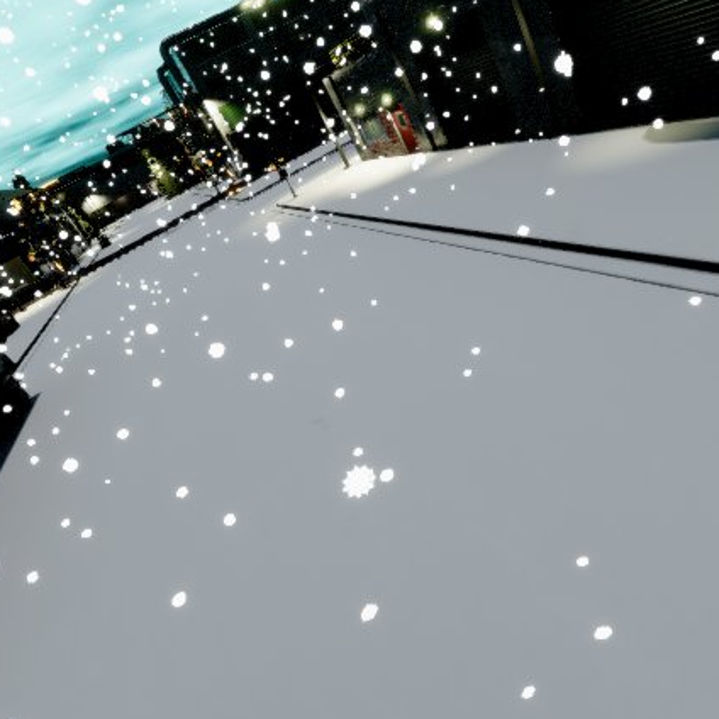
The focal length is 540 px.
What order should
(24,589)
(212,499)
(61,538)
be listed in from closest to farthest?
1. (212,499)
2. (24,589)
3. (61,538)

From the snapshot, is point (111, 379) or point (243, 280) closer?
point (111, 379)

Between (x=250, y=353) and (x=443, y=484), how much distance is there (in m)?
8.06

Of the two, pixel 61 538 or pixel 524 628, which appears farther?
pixel 61 538

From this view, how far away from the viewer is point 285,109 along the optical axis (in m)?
58.3

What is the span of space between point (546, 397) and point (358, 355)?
4439 millimetres

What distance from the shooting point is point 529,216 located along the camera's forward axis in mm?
11637

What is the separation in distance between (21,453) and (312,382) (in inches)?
391

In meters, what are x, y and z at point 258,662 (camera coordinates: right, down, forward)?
(-1.01, 3.05, 5.93)

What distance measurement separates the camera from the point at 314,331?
12.8 m

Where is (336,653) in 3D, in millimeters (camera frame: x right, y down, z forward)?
(-202, 2795, 5545)

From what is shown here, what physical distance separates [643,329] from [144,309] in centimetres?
2231

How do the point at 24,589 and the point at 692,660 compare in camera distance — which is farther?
the point at 24,589

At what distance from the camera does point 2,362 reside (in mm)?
19372

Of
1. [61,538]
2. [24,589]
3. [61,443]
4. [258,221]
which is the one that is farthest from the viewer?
[258,221]

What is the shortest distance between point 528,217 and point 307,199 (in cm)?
1860

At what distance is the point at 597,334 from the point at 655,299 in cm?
101

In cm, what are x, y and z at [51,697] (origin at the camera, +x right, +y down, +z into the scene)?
(-363, 396, 706)

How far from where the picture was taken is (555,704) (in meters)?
4.24

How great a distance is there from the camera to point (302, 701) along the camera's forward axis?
5.32 m

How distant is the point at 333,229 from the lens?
816 inches

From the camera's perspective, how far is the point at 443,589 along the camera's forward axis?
5.50 m

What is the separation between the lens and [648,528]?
493cm
